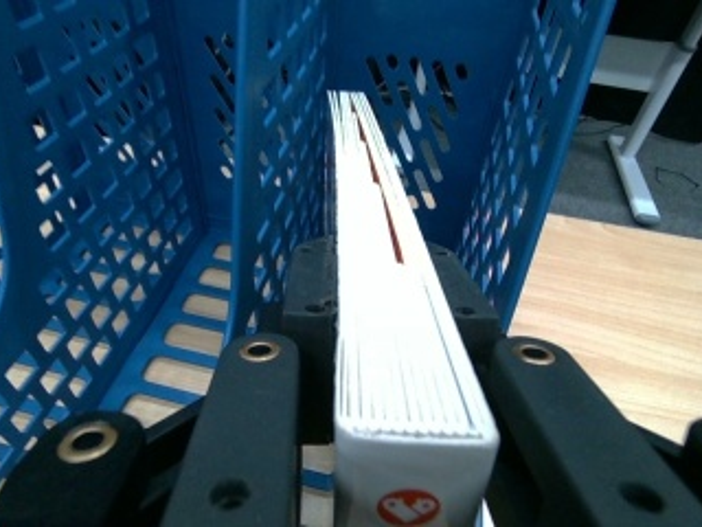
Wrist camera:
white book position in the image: (393, 319)
